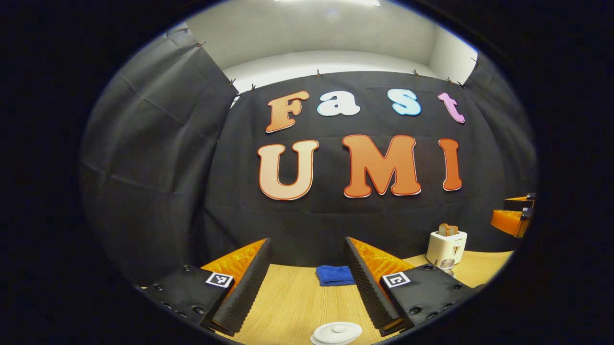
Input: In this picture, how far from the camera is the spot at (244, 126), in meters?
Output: Roughly 0.922 meters from the viewpoint.
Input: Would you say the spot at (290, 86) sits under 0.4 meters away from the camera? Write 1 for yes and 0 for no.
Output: 0
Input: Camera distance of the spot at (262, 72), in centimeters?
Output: About 135.9 centimeters from the camera.
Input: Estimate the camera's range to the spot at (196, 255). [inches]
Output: The camera is 20.6 inches from the spot at (196, 255).
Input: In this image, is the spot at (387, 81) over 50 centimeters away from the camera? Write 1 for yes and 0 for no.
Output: 1
